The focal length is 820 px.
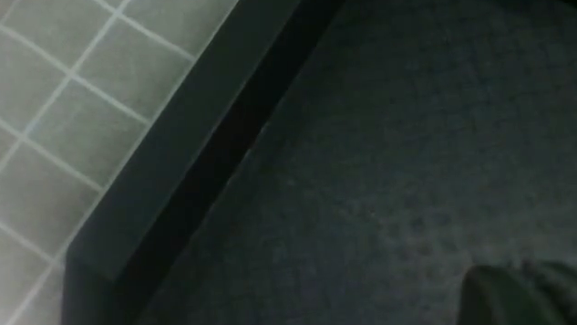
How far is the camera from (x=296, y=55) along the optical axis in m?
0.387

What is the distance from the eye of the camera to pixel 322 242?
0.371 m

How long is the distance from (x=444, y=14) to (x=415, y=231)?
10.6 cm

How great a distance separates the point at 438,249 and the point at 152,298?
12.7 centimetres

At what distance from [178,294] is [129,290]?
0.89 inches

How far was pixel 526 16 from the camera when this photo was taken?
1.302ft

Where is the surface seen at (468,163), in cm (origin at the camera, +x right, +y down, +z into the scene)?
(8.0, 0.0, 37.9)

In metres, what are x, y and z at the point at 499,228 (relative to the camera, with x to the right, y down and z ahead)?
(0.091, 0.028, 0.372)

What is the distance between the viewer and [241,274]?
367 millimetres

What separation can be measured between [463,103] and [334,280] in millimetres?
101

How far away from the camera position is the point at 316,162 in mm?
380

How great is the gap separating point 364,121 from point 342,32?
0.150ft

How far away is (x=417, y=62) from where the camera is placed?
392 mm

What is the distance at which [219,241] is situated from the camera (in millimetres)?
371

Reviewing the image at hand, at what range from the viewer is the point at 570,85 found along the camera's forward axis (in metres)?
0.388

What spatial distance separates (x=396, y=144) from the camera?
382 mm

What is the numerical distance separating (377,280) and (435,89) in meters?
0.093

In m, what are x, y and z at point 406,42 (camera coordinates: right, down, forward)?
(0.055, -0.057, 0.394)
